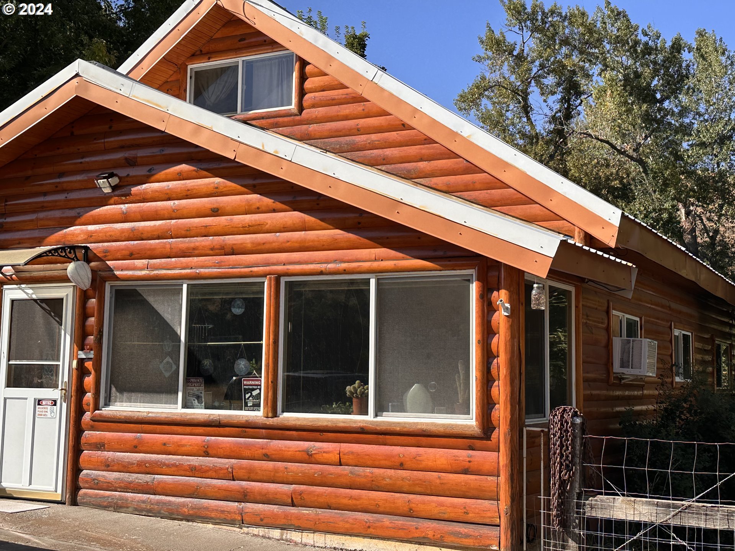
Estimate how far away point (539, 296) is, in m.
6.83
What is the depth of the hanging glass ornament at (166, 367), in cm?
842.2
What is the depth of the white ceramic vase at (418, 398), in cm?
722.3
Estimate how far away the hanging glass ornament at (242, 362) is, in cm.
805.5
